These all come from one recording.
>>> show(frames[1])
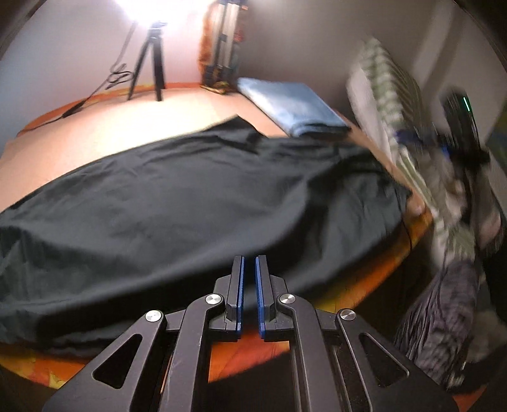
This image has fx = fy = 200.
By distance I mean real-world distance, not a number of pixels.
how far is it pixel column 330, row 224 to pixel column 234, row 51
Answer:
Approximately 48.5 centimeters.
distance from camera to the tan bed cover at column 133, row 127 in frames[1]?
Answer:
Approximately 27.0 centimeters.
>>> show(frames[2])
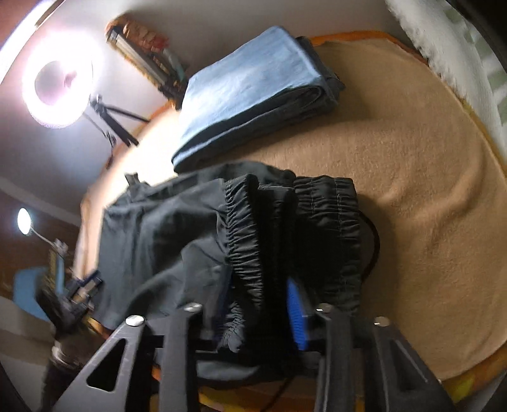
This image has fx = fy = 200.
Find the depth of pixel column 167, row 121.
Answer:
Approximately 40.3 centimeters.
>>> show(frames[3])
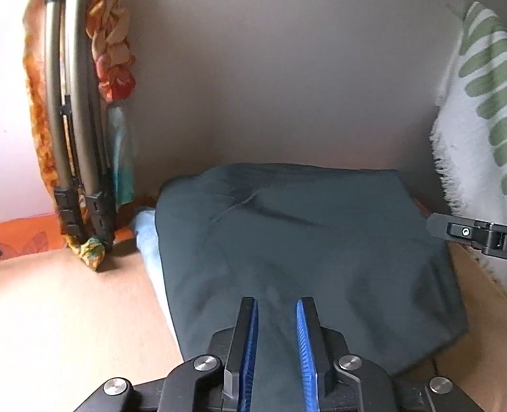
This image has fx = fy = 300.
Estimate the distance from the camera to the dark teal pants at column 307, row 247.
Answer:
Approximately 23.6 centimeters.
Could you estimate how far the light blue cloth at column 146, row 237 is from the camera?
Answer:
Approximately 27.0 centimeters.
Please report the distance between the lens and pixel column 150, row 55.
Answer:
Approximately 28.1 centimeters.
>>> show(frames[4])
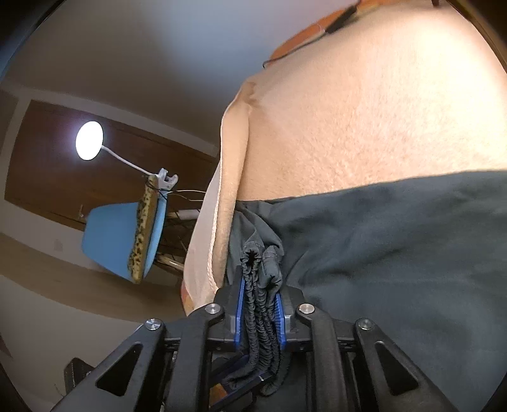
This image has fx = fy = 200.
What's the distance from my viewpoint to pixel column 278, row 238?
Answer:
Approximately 14.0 centimeters.
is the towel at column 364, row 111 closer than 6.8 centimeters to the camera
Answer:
No.
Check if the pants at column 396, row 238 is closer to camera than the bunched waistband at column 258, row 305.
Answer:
Yes.
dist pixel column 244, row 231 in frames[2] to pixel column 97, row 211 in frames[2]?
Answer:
Approximately 65.2 centimeters.
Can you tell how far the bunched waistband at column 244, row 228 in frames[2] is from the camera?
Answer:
Approximately 10.8 centimeters.
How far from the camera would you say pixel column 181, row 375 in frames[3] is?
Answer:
Approximately 6.7 centimeters.
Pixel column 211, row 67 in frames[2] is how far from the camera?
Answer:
Approximately 31.0 centimeters.
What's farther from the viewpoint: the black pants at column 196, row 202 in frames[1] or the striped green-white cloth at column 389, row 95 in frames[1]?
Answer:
The striped green-white cloth.
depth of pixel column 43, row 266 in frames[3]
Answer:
Approximately 24.5 centimeters.
